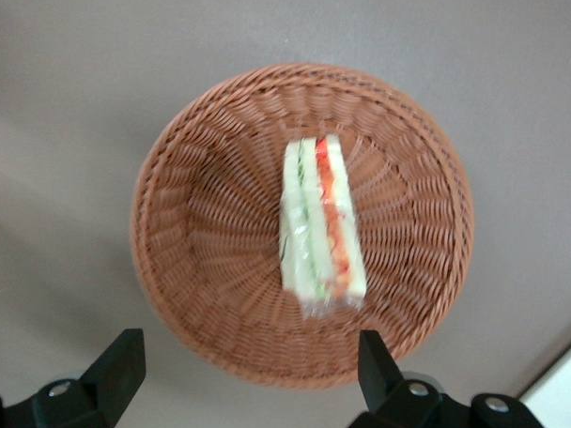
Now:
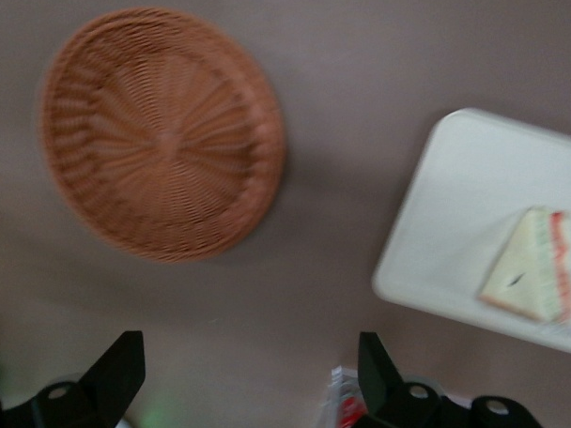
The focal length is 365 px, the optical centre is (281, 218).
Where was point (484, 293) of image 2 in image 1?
out of view
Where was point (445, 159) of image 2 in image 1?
out of view
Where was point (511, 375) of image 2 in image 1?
out of view
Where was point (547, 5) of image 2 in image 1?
out of view
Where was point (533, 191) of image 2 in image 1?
out of view
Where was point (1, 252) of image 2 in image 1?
[3, 293]
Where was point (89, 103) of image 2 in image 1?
[211, 154]
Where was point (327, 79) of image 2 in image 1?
[518, 214]
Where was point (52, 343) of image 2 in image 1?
hidden
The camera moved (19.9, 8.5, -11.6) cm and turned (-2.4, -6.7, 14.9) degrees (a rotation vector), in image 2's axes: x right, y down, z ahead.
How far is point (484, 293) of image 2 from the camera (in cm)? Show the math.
In image 1: out of view, so can't triangulate
Estimated depth ≈ 49.8 cm
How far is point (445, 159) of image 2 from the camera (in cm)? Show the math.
In image 1: out of view, so can't triangulate
Estimated depth ≈ 44.8 cm
